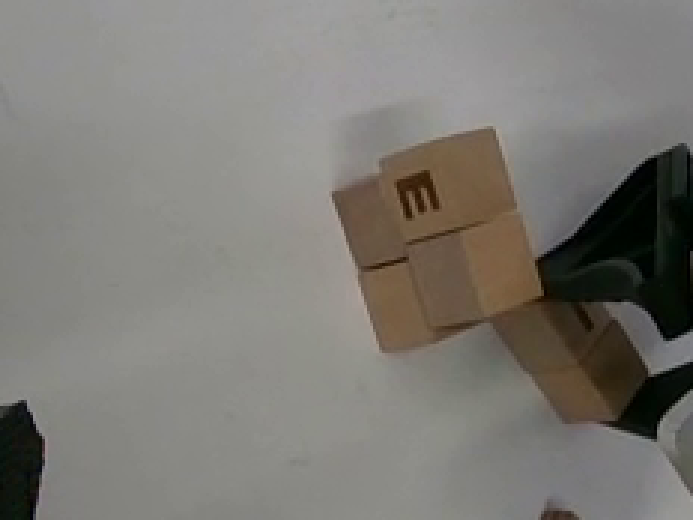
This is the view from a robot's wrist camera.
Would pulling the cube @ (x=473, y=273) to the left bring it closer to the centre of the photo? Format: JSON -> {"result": "yes"}
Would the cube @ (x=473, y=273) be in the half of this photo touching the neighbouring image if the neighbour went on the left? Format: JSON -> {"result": "no"}
